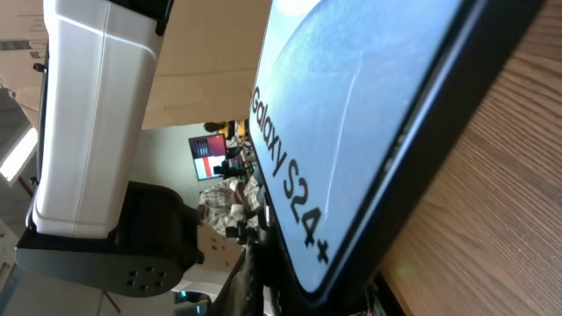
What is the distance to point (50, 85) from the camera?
6.48 inches

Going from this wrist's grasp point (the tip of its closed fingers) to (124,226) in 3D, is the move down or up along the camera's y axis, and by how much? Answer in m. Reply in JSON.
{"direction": "down", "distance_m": 0.026}

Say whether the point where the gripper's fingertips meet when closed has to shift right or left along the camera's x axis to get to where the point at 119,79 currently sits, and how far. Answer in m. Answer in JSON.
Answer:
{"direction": "left", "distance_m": 0.094}

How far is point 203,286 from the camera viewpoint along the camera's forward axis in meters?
0.292

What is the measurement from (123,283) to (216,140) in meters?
3.376

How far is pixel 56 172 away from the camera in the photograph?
192 millimetres

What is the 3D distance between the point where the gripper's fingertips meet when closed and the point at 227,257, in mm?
242

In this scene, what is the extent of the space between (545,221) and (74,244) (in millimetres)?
350

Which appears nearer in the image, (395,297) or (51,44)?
(51,44)

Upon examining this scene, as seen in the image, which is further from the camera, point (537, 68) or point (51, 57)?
point (537, 68)

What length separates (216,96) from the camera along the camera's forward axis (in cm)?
90.2

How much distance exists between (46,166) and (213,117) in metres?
0.778

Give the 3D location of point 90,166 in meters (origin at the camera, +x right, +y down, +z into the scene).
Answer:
(-0.129, 0.007, 0.194)

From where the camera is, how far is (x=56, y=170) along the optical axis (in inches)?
7.54

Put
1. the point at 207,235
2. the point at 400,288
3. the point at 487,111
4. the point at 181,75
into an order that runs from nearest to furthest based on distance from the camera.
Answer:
the point at 487,111
the point at 207,235
the point at 400,288
the point at 181,75

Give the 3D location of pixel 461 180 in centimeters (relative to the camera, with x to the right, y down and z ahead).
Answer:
(17.6, 2.3, 27.2)

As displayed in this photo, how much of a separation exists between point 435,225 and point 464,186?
6.5 cm

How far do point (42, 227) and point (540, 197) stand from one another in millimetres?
366

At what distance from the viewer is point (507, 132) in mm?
221

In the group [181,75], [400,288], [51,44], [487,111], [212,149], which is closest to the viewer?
[51,44]

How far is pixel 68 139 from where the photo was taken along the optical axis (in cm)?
18.2

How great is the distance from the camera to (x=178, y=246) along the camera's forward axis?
26.1 cm

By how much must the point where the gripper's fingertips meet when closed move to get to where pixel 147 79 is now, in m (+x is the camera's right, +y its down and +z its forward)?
(-0.081, -0.082, 0.080)

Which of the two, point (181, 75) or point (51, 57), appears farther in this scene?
point (181, 75)

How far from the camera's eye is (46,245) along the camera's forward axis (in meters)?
0.208

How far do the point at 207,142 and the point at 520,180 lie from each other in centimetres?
349.6

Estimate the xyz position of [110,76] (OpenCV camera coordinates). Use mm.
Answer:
(-99, -47, 166)
